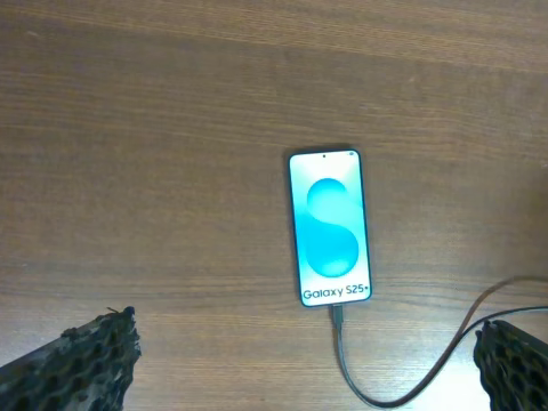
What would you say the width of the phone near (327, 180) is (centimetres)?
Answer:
7.4 cm.
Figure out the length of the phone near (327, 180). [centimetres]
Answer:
15.8 cm.
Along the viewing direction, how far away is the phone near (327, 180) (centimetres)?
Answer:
38.3 cm.
